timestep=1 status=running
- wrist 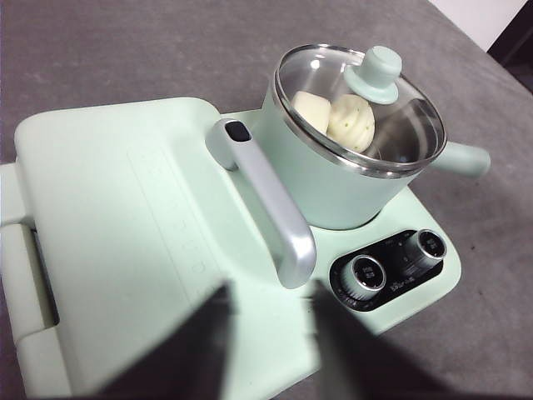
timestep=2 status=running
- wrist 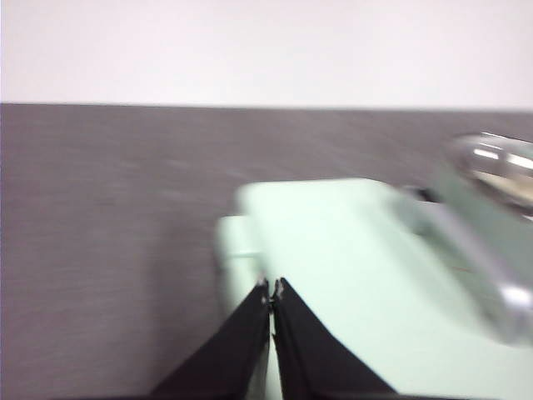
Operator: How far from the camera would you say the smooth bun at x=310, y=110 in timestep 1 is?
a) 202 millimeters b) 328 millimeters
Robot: b
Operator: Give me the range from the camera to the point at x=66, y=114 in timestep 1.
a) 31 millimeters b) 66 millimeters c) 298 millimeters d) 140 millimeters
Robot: c
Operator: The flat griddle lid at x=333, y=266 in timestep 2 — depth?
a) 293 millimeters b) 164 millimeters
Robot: a
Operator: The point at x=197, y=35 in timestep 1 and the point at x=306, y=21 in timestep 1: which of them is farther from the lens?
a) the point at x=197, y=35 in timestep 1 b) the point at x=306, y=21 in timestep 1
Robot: b
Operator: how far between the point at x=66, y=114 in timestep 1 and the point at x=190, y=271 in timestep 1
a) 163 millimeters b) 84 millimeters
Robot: a
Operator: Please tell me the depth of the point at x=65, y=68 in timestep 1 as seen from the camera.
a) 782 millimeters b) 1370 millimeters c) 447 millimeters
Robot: c
